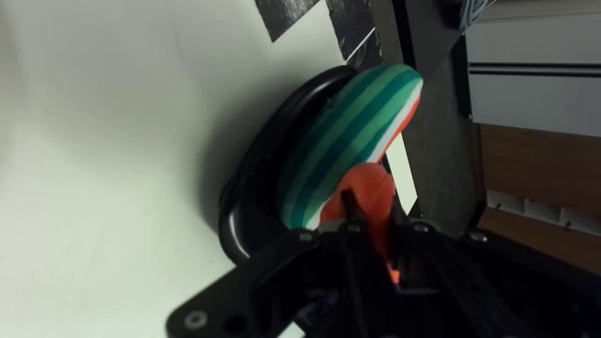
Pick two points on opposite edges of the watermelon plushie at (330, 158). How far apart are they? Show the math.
True size ≈ 12.1 cm
Edge pixels: (281, 218), (407, 65)
Size in pixels = √((407 − 281)² + (218 − 65)²) = 198 px
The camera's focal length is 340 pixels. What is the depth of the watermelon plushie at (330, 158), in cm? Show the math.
Depth = focal length × true size ÷ size in pixels = 340 × 12.1 ÷ 198 = 20.8 cm
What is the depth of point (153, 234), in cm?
18.5
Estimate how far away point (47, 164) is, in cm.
14.2
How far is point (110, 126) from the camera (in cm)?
15.7
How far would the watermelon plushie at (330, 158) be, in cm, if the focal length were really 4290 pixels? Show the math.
Depth = focal length × true size ÷ size in pixels = 4290 × 12.1 ÷ 198 = 262.2 cm
